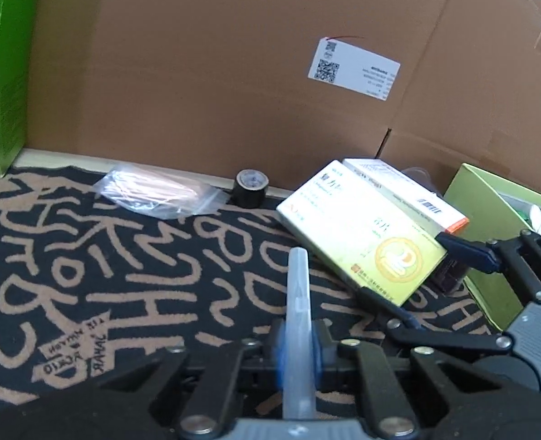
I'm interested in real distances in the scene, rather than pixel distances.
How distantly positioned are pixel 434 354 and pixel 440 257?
148 mm

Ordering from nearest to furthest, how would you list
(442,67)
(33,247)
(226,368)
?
(226,368) → (33,247) → (442,67)

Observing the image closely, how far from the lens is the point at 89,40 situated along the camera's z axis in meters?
0.23

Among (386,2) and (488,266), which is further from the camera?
(386,2)

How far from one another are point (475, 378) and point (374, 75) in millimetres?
281

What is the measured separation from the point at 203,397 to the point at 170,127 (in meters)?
0.27

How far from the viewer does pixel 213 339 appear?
173 millimetres

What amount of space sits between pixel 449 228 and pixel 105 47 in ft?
1.05

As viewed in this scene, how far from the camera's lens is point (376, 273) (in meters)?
0.23

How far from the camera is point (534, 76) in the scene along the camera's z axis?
0.939 feet

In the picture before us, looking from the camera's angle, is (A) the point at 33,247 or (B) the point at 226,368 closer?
(B) the point at 226,368

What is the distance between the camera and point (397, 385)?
0.07 meters

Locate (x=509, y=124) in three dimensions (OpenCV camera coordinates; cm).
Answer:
(28.8, -12.4, 32.8)

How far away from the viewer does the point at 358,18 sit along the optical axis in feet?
0.81

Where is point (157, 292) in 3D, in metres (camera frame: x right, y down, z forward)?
(-0.067, 0.041, 0.187)

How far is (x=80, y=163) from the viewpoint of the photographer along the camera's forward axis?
275 millimetres

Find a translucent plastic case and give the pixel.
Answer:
[298,309]

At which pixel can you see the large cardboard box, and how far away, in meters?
(250,42), 0.254 meters

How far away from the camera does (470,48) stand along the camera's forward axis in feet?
0.88

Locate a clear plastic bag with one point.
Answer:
(155,191)
